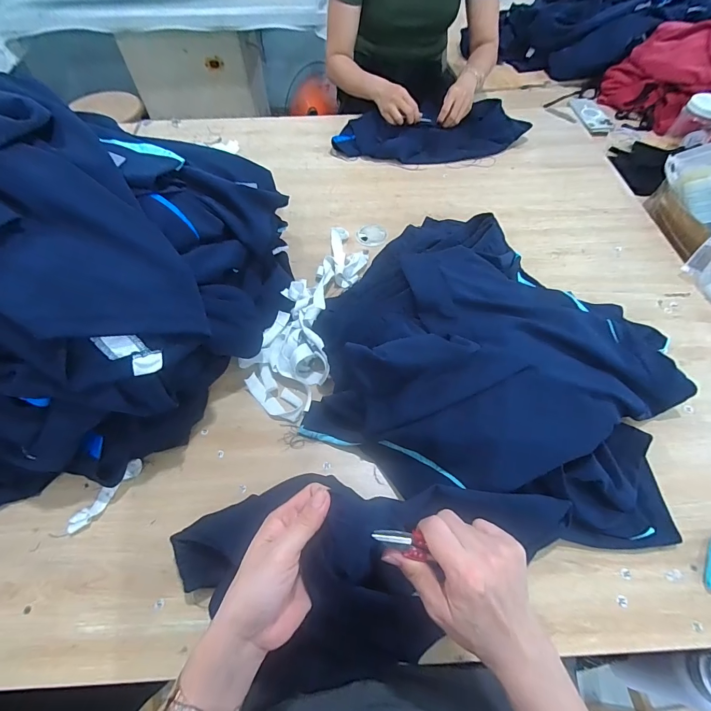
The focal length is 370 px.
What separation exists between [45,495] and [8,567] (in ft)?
0.283

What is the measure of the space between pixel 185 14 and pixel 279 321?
1.650 m

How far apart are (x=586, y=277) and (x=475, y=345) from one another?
0.392 metres

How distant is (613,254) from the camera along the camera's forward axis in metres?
0.727

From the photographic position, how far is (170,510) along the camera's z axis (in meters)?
0.498

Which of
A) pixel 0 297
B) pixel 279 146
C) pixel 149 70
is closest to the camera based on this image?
pixel 0 297

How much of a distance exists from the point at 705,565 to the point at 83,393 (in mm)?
749

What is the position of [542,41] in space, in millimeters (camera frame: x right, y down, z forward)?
(576, -969, 1145)

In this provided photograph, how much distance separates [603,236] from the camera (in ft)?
2.478

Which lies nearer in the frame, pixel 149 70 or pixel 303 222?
pixel 303 222

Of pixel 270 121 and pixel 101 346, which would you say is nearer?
pixel 101 346

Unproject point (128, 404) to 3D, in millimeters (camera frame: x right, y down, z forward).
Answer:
(-266, 58, 436)

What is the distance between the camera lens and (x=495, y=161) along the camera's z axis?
899mm

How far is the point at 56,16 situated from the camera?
1.373 meters

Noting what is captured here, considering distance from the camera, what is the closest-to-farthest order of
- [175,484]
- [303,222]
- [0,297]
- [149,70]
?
[0,297] < [175,484] < [303,222] < [149,70]

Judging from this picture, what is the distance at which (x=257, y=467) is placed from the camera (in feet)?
1.721

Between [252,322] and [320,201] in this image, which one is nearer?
[252,322]

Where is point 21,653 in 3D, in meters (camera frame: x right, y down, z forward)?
(-0.372, 0.332, 0.414)

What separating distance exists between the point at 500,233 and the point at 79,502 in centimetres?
72.8

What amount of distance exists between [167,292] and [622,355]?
0.600 meters

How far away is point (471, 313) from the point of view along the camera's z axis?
0.501 m

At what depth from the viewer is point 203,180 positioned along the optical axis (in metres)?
0.544

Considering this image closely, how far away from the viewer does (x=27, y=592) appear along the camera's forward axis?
44.4 centimetres
